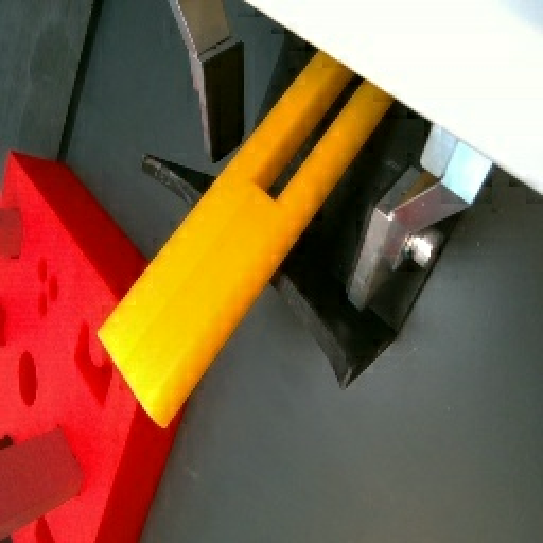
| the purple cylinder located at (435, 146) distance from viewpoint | not found |
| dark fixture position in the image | (340, 321) |
